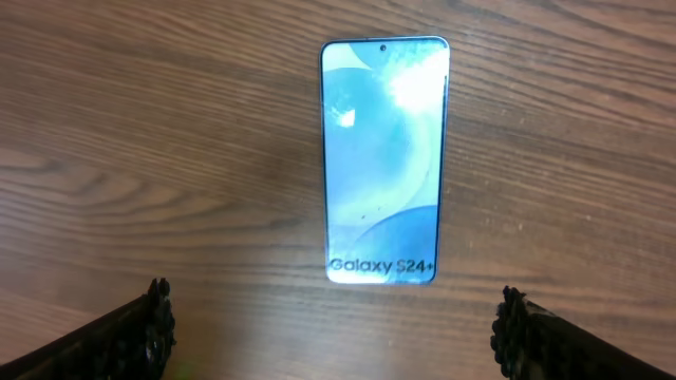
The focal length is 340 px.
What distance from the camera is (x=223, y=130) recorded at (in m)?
0.226

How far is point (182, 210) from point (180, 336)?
10.8 cm

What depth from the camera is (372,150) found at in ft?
0.695

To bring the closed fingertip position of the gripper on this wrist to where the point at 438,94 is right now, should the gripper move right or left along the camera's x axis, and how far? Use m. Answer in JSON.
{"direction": "right", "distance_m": 0.060}

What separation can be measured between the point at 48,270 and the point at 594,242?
0.402m

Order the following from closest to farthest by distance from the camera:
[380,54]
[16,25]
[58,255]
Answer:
[380,54] < [16,25] < [58,255]

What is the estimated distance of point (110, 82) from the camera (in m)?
0.224

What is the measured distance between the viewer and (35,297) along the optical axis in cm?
27.5

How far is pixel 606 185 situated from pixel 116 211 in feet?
1.097

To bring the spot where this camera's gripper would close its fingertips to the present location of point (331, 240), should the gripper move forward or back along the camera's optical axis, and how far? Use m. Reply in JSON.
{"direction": "forward", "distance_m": 0.136}

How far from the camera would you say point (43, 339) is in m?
0.286

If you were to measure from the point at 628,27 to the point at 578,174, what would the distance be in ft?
0.282

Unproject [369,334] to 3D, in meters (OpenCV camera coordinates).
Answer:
(0.023, 0.108, 0.258)

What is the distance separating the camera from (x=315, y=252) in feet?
0.799

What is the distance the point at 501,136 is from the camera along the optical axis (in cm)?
21.3

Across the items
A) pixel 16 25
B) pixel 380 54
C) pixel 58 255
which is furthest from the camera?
pixel 58 255

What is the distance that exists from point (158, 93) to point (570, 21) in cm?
25.4

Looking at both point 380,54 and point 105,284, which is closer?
point 380,54

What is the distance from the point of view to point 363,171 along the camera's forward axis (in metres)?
0.216

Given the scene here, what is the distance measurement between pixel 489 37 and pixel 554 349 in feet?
0.594

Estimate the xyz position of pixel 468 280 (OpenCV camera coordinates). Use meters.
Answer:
(0.091, 0.063, 0.240)

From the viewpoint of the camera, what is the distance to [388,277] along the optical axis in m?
0.234

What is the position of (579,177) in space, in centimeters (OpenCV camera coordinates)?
(15.2, -0.8, 21.5)

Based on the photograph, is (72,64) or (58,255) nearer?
(72,64)

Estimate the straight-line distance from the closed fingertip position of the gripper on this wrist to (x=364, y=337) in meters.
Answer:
0.182

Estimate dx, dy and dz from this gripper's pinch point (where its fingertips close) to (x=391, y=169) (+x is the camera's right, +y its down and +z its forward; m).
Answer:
(0.034, -0.047, 0.119)
